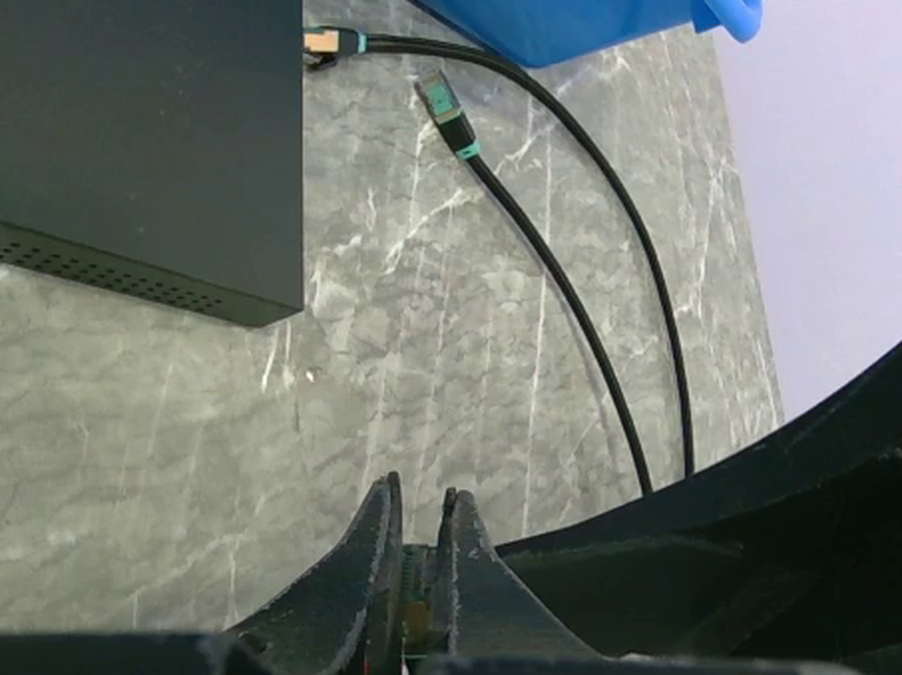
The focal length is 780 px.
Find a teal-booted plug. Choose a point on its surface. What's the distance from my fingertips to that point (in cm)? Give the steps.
Where the fingertips would meet: pixel (432, 504), depth ≈ 14.9 cm
Teal-booted plug: pixel (437, 92), depth ≈ 37.1 cm
Ahead = object depth - fingertip depth = 37.1 - 14.9 = 22.2 cm
Right of the fingertips ≈ -0.7 cm
Down from the fingertips ≈ -17.0 cm
Total distance = √(ahead² + right² + down²) = √(22.2² + (-0.7)² + (-17.0)²) = 28.0 cm
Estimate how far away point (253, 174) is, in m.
0.248
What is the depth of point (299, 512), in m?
0.271
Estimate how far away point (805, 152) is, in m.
0.756
